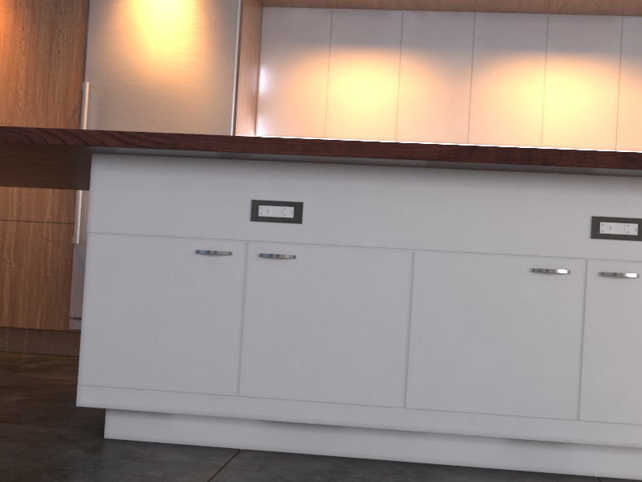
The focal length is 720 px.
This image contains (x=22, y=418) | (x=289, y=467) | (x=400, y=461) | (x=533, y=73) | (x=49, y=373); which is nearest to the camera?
(x=289, y=467)

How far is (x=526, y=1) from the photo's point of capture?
4649mm

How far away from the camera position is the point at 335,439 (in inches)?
87.6

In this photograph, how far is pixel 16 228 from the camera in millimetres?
4565

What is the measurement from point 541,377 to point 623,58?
3372 mm

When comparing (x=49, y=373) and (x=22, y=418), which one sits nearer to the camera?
(x=22, y=418)

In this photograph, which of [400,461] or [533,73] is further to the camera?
[533,73]

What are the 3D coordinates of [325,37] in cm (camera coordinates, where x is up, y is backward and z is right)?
(139, -499, 3)

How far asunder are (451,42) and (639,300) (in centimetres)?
318

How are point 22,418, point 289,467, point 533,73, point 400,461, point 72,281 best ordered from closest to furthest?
point 289,467
point 400,461
point 22,418
point 72,281
point 533,73

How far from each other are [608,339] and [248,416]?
1.12 metres

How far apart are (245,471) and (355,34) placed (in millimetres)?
3651

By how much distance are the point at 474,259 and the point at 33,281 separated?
3285 mm

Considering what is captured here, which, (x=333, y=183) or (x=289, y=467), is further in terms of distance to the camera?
(x=333, y=183)

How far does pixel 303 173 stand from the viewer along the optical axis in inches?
87.9

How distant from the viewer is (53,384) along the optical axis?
132 inches

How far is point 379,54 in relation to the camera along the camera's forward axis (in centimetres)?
494

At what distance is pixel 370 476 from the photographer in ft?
6.55

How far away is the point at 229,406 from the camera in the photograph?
7.26 ft

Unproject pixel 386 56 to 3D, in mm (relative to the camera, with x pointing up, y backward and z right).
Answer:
(1255, -4928, 446)

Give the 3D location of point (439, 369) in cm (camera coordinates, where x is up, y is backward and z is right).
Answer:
(-39, -214, 36)

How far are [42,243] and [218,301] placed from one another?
2712mm

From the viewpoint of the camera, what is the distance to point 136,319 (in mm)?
2262
